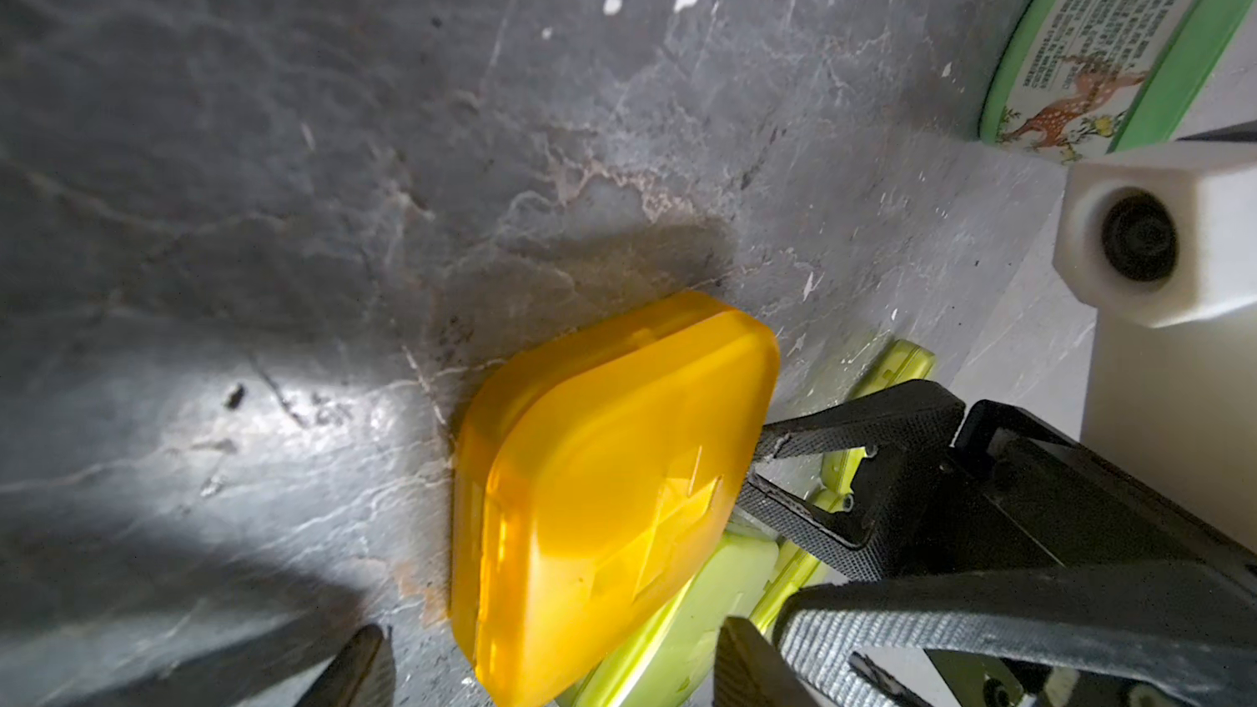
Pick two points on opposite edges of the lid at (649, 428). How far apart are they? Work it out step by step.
Actual size ~ 7.6 cm
Edges: (451, 599), (766, 328)
Size in pixels = sqrt((766 - 451)**2 + (599 - 328)**2) = 416 px
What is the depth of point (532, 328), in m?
0.09
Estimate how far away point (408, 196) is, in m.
0.07
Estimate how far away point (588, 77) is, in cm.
7.7
